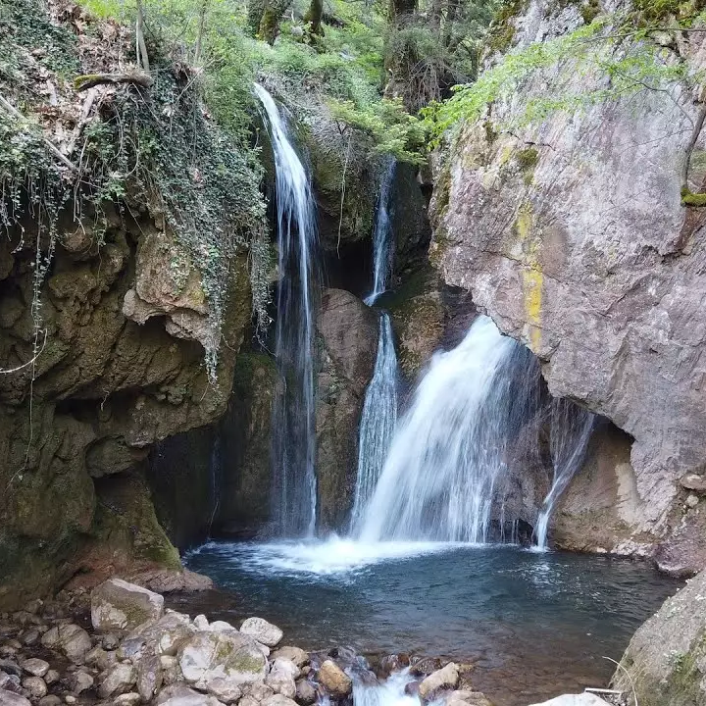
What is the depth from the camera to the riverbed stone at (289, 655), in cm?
693.8
